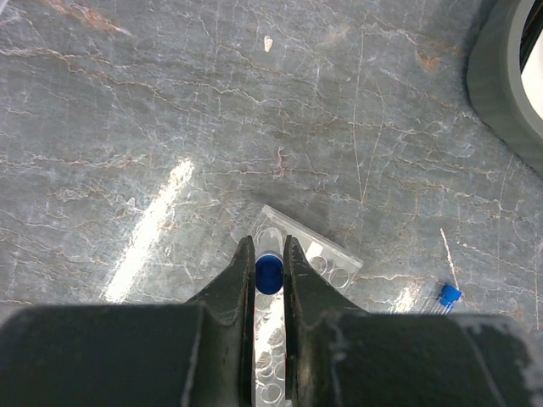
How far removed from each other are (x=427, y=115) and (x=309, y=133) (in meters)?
0.097

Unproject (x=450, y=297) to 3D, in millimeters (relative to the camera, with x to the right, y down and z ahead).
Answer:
(144, 77, 274)

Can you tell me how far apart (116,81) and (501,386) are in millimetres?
252

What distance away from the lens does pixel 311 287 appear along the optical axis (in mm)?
91

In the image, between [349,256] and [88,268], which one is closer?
[88,268]

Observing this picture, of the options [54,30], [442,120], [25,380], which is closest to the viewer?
[25,380]

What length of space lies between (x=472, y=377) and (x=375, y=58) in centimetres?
25.9

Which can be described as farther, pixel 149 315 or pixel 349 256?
pixel 349 256

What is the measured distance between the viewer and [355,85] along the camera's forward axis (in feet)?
0.816

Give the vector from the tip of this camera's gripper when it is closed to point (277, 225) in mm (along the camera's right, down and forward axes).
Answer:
(3, -3, 99)

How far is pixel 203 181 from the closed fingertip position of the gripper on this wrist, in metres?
0.109

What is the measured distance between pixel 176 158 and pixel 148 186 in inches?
1.09

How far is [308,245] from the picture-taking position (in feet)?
0.834

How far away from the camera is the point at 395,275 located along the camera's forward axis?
273mm

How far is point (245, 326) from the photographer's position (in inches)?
3.21

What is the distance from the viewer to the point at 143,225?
23.6cm

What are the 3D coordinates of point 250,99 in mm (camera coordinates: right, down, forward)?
(-18, -75, 238)

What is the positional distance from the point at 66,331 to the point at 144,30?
239 millimetres

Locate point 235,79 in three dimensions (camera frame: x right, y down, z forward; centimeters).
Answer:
(-2.9, -8.9, 23.4)

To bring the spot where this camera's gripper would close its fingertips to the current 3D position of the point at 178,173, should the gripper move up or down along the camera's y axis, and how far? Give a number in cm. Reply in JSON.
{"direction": "up", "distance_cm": 4.1}

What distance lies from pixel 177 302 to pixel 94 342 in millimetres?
229

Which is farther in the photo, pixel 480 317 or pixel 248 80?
pixel 248 80

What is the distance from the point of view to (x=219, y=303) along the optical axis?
0.261 ft

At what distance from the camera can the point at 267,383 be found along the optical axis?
265 millimetres

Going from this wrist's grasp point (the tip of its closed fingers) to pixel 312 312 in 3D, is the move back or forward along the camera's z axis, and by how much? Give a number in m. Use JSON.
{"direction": "back", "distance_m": 0.077}

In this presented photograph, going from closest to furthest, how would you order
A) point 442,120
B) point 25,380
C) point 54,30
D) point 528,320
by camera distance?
point 25,380, point 54,30, point 442,120, point 528,320

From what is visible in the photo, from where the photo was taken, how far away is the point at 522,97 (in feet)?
0.666
